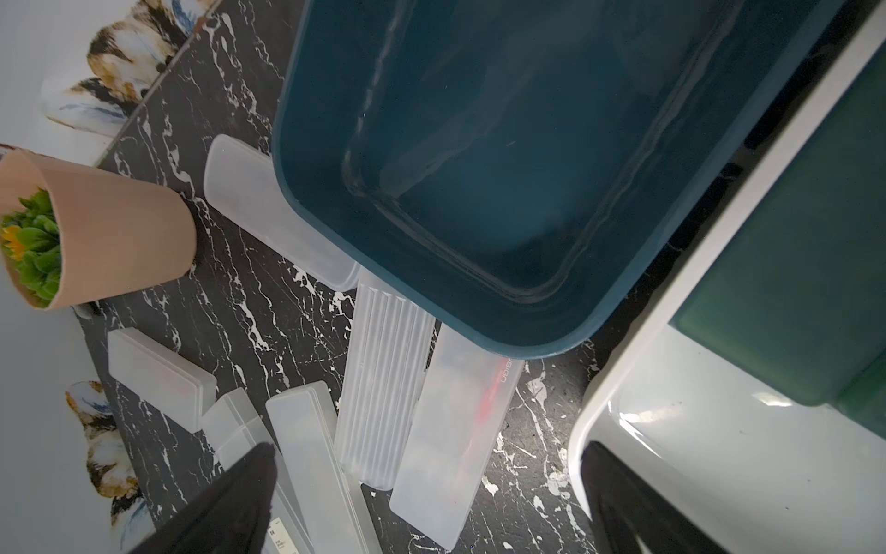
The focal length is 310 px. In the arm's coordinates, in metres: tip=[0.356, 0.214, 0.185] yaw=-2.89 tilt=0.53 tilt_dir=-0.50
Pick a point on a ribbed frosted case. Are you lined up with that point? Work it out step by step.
Ribbed frosted case: pixel (392, 328)
Spot straight below the gripper: (493, 358)
Offset right in the picture: about -0.106 m
Offset up in the picture: about -0.011 m, after correcting for the viewing angle (in raw pixels, the point is above the landing spot)
Picture right, in the arm's axes = (cos(yaw), sin(yaw)) = (cos(-2.89), sin(-2.89)) = (-0.969, -0.249)
Picture up, in the arm's axes = (-sin(yaw), cos(yaw)) = (0.249, -0.969)
Move = offset right * picture right + offset up * picture up = -0.106 * (-0.969, -0.249) + (-0.011) * (0.249, -0.969) = (0.100, 0.037) m
Goal = tip + move = (0.356, 0.214) + (0.100, 0.037) = (0.456, 0.251) m
Length of the move = sqrt(0.100^2 + 0.037^2) = 0.107 m
Lined up (within 0.02 m)? 0.107 >= 0.02, so no
